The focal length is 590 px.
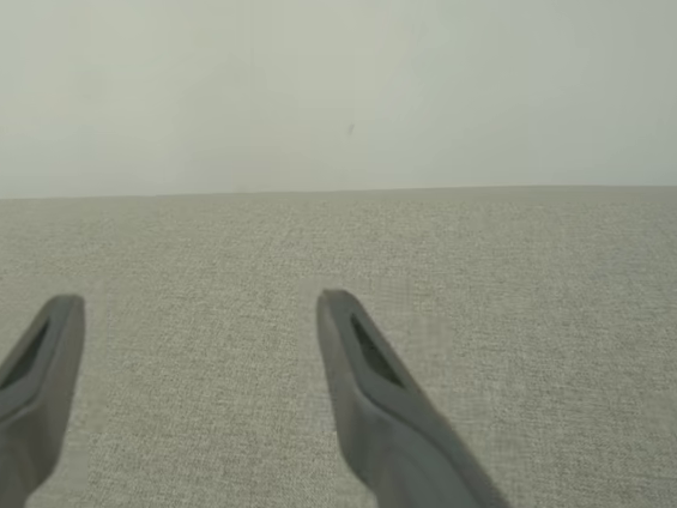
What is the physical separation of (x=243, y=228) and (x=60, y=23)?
14.53 inches

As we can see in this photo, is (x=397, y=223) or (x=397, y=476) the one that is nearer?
(x=397, y=476)

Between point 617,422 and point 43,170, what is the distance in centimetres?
65.0

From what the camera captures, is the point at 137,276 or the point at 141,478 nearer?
the point at 141,478

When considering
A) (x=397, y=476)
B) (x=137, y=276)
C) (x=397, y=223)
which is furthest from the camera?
(x=397, y=223)

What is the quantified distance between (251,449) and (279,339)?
0.218 feet

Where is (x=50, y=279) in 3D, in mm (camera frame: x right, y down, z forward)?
(-176, 15, 338)

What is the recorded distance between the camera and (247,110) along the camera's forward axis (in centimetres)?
60.0

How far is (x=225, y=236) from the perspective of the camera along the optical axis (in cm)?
37.9

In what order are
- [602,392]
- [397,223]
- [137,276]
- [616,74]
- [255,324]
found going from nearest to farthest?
[602,392] → [255,324] → [137,276] → [397,223] → [616,74]

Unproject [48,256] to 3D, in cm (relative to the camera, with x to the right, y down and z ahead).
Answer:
(-19.3, 0.1, 36.7)

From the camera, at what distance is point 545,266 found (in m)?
0.323

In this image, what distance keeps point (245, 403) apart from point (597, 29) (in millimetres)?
449

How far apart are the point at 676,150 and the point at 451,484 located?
0.570 metres

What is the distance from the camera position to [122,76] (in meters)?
0.599

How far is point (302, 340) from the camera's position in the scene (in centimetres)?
27.6

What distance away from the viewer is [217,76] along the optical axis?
0.587 metres

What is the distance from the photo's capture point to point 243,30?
0.563 metres

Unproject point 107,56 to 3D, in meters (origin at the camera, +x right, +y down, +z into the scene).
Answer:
(-0.239, -0.206, 0.592)

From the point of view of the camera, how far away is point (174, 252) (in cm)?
36.2

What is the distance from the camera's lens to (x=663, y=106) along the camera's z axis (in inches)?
21.67

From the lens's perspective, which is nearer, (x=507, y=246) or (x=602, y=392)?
(x=602, y=392)

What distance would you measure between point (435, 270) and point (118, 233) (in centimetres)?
21.6
